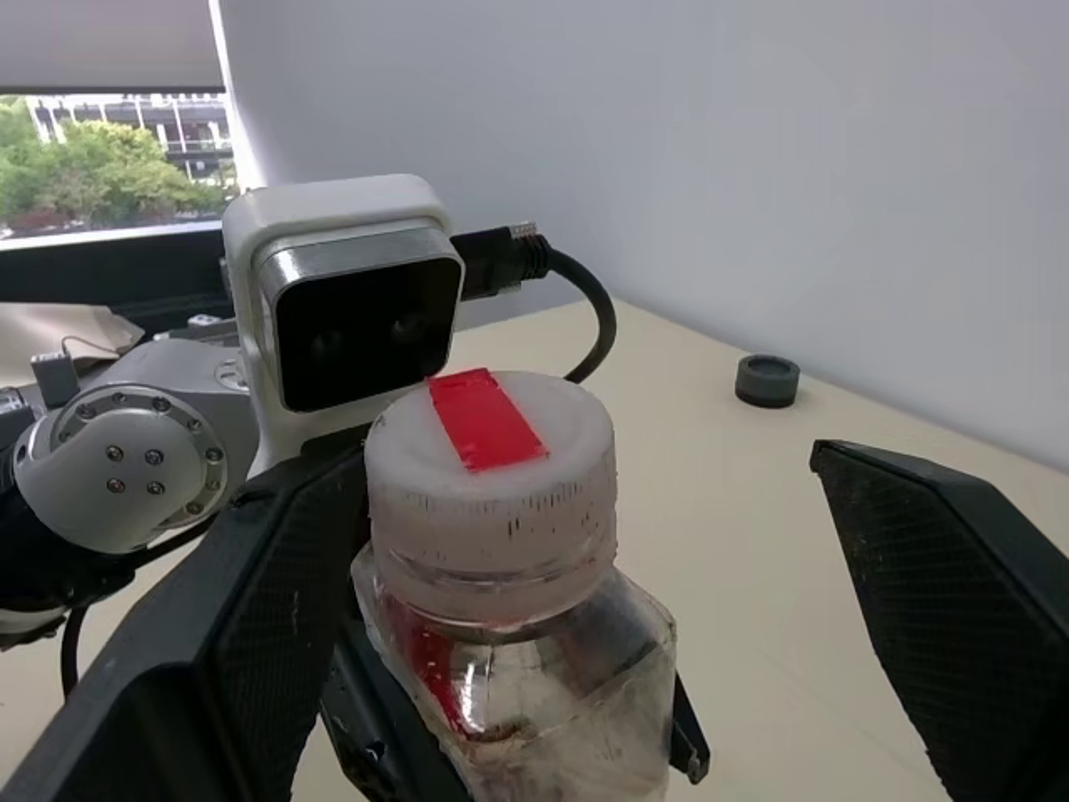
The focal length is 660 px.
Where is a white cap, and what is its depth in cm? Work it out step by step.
Pixel: (488, 522)
Edge pixels: (372, 510), (615, 489)
Span in the image = sqrt((615 - 372)^2 + (510 - 489)^2) = 244 px
True span: about 3.4 cm
Depth = focal length * true span / span in the image = 660 * 3.4 / 244 = 9.2 cm
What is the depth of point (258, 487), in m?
0.08
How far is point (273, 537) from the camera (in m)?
0.07
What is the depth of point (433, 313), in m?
0.14
